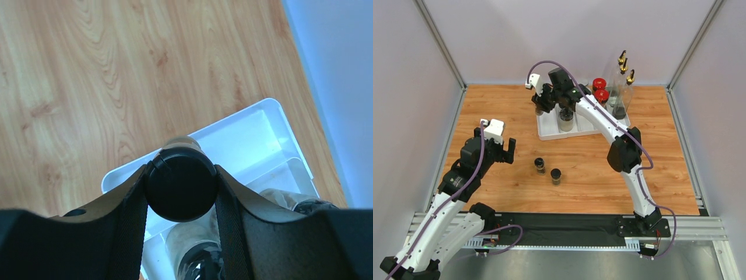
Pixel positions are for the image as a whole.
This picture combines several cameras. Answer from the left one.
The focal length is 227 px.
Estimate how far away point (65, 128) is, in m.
0.305
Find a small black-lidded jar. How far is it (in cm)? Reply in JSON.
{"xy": [180, 184], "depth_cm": 11.7}
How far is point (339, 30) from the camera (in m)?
0.339
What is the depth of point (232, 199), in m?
0.089
